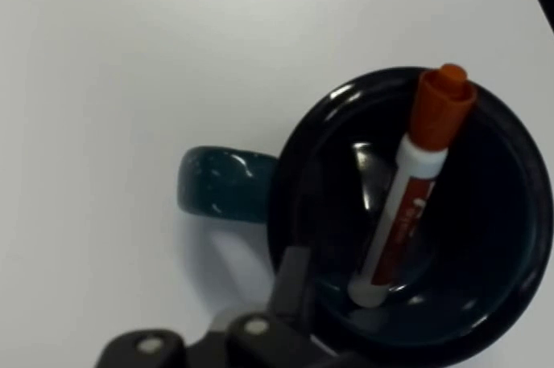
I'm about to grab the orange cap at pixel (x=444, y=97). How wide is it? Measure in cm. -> Approximately 1.7 centimeters.
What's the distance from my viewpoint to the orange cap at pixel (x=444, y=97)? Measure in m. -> Approximately 0.186 meters.
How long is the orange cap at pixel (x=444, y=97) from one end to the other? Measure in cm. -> Approximately 3.0 centimeters.
